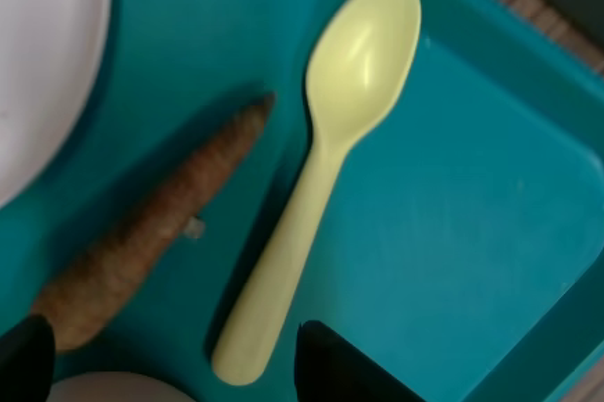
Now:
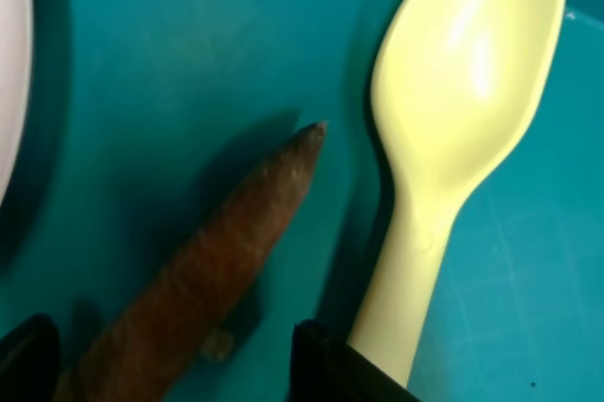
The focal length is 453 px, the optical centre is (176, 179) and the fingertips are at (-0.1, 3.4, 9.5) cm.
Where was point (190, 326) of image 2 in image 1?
[183, 207]
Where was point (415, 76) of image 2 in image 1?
[331, 70]
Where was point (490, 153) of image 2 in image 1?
[368, 120]
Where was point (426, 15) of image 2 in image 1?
[340, 35]
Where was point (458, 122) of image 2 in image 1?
[352, 100]
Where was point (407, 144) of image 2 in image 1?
[322, 110]
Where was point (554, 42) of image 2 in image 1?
[412, 58]
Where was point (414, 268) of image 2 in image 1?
[318, 187]
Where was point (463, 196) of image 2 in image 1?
[350, 144]
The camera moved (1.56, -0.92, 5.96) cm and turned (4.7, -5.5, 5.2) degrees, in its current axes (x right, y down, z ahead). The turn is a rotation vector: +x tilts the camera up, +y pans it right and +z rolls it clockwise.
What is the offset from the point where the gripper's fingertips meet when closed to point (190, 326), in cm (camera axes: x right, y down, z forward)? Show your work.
Match in image 1: (183, 207)
Lens distortion: small
Corrected for the turn = (183, 207) rotated by (-4.7, 5.5, -5.2) degrees = (231, 242)
Disparity in y = 242 − 326 = -84 px
Pixels from centre = 242 − 179 = 63 px
Depth = (focal length × move down − pixels from centre × move ahead) / disparity = (453 × (-0.92) − 63 × 5.96) / (-84) = (-416.76 − 375.48) / (-84) = -792.24 / (-84) = 9.4 cm
Right of the camera = (x − centre x) × depth / focal length = (190 − 176) × 9.4 / 453 = 0.3 cm
Down from the camera = (y − centre y) × depth / focal length = (326 − 179) × 9.4 / 453 = 3.1 cm
From the fingertips = (right, down, depth) − fingertips = (0.3, 3.1, 9.4) − (-0.1, 3.4, 9.5) = (0.4, -0.3, -0.1) cm
Would closing now pinch that exact spot? yes
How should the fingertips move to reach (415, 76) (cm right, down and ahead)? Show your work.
Match in image 1: (331, 70)
Lens distortion: small
Corrected for the turn = (331, 70) rotated by (-4.7, 5.5, -5.2) degrees = (369, 90)
Disparity in x = 369 − 415 = -46 px
Pixels from centre = 369 − 176 = 193 px
Depth = (focal length × move right − pixels from centre × move ahead) / disparity = (453 × 1.56 − 193 × 5.96) / (-46) = (706.68 − 1150.28) / (-46) = -443.6 / (-46) = 9.6 cm
Right of the camera = (x − centre x) × depth / focal length = (415 − 176) × 9.6 / 453 = 5.1 cm
Down from the camera = (y − centre y) × depth / focal length = (76 − 179) × 9.6 / 453 = -2.2 cm
From the fingertips = (right, down, depth) − fingertips = (5.1, -2.2, 9.6) − (-0.1, 3.4, 9.5) = (5.2, -5.6, 0.1) cm
Would closing now pinch that exact spot? no
